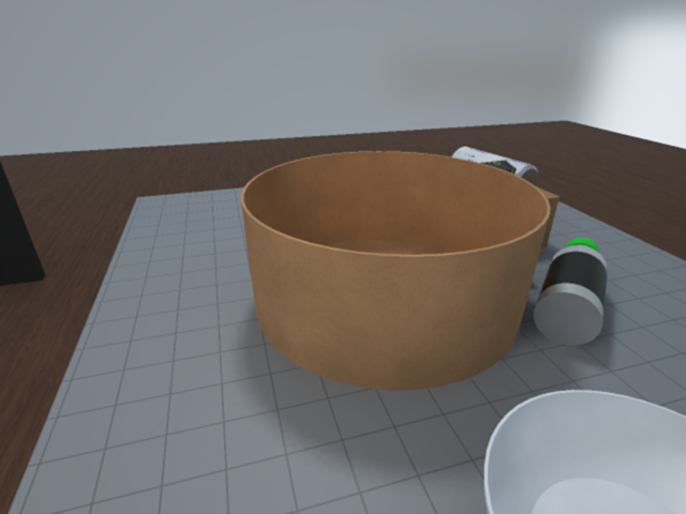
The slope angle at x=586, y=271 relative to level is 13 degrees.
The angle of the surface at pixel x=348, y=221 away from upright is 1 degree.
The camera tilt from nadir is 62 degrees.
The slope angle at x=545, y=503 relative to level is 0 degrees.
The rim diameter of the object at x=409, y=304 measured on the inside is 9 in.
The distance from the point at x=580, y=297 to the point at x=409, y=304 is 6 in.
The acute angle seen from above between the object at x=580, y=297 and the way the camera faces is 31 degrees.
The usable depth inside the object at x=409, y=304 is 4 in.
